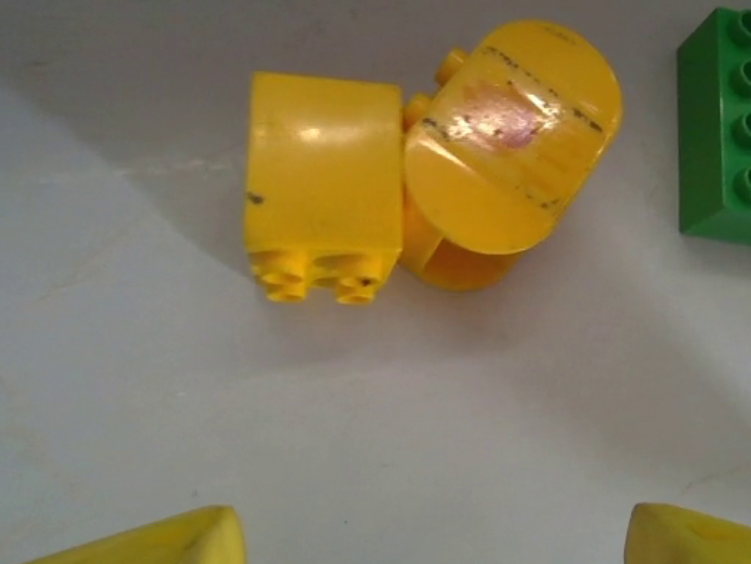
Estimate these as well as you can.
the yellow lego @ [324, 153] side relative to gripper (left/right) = left
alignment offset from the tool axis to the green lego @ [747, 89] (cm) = right 8.6, then up 6.0
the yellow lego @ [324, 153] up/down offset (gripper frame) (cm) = up 5.1
